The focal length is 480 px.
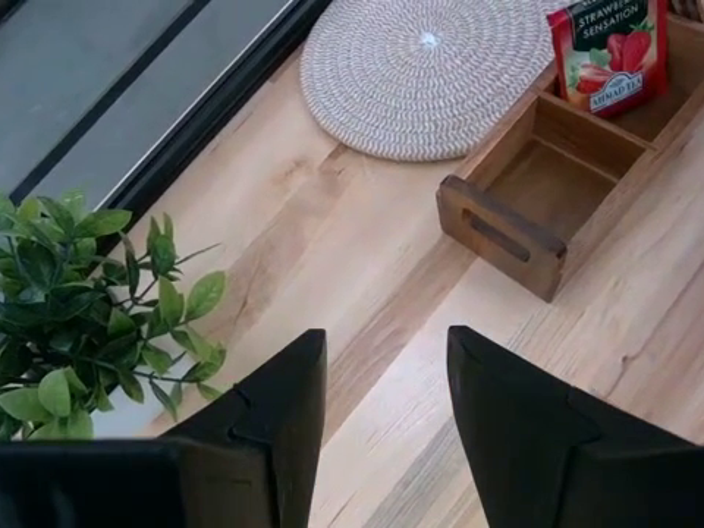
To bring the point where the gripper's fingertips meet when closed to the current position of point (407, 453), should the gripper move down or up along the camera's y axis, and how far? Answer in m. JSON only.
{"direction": "down", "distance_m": 0.084}

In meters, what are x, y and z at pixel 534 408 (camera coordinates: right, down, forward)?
(0.026, 0.021, 0.067)

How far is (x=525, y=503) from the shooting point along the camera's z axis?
70mm

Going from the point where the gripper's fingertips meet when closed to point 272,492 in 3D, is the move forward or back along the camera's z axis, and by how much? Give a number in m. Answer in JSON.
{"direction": "back", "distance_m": 0.049}

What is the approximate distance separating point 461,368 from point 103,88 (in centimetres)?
204.6

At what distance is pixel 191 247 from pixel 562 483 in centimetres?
32.3

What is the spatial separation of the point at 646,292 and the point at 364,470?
0.597 ft

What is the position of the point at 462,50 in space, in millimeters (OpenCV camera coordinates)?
(79, -152, 339)

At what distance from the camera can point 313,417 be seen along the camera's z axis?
86 mm

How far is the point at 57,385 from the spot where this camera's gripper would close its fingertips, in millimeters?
149

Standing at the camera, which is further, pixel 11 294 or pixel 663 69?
pixel 663 69

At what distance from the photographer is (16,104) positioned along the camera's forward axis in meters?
1.880

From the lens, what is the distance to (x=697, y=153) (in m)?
0.279

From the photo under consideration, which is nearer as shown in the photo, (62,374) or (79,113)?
(62,374)

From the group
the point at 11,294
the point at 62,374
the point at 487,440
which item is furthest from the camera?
the point at 11,294

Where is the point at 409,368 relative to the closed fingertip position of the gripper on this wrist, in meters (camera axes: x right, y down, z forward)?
(0.025, 0.041, 0.166)

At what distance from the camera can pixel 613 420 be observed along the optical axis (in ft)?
0.210

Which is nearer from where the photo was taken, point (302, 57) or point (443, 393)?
point (443, 393)

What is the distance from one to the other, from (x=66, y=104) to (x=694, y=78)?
6.732 ft

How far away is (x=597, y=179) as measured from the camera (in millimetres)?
281

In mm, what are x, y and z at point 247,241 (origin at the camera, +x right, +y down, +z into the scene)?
(-74, -16, 335)

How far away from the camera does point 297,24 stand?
0.385 m

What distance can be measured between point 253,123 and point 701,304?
1.043 feet

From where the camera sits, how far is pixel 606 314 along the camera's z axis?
0.852ft

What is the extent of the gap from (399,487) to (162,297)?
15.9 centimetres

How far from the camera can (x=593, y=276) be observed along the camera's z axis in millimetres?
269

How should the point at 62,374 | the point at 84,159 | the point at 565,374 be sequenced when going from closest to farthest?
1. the point at 62,374
2. the point at 565,374
3. the point at 84,159
